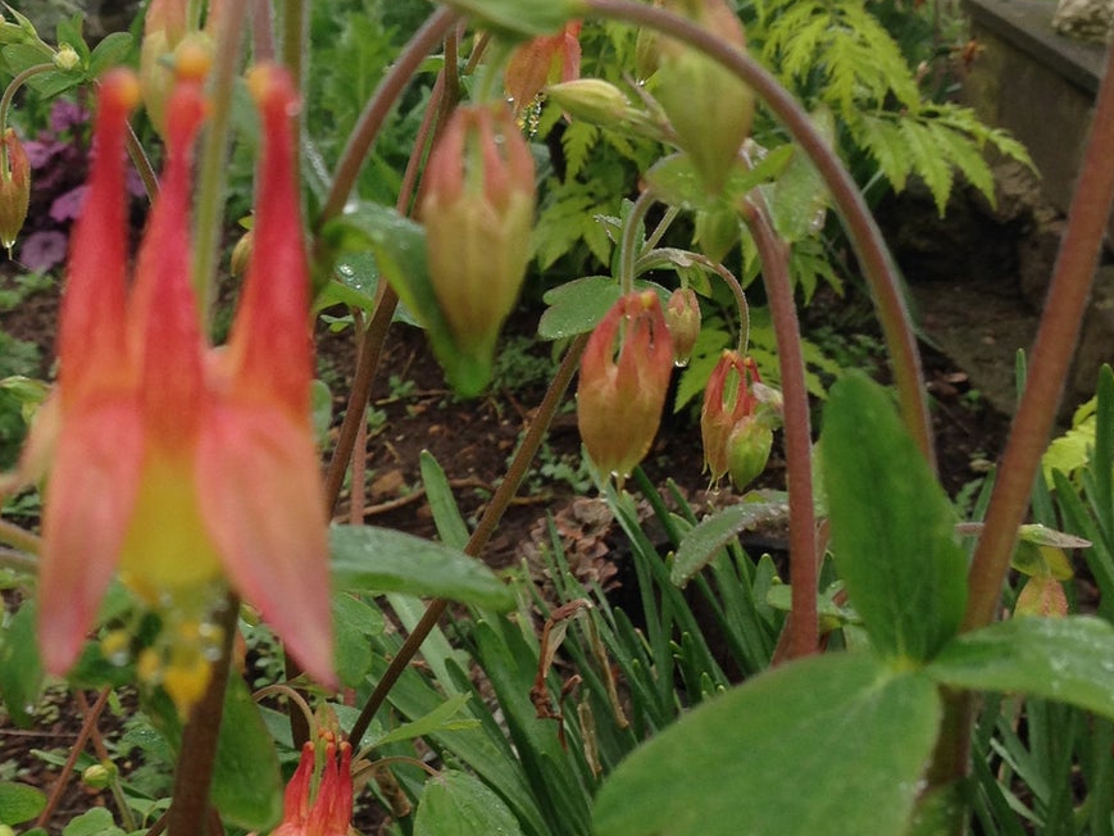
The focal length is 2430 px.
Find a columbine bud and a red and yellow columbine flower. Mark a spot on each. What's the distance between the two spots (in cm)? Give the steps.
Columbine bud: at (480, 219), depth ≈ 16.2 cm
Red and yellow columbine flower: at (182, 405), depth ≈ 15.2 cm
Offset in the image plane ≈ 2.3 cm
Depth offset = 16.2 − 15.2 = 1.0 cm
Total distance = √(offset in the image plane² + depth offset²) = √(2.3² + 1.0²) = 2.5 cm
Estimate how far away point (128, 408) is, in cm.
15.3
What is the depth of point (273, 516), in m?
0.149
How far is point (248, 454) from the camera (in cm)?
15.1
